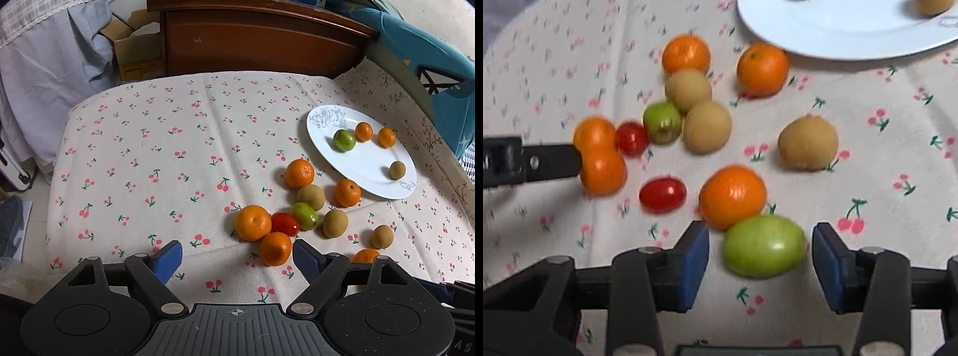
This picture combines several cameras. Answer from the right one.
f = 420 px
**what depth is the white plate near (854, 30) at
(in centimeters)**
around 25.5 cm

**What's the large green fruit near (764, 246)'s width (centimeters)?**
around 3.8 cm

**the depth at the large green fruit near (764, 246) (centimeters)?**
around 16.8 cm

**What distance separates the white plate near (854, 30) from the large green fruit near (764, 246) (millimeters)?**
around 152 mm

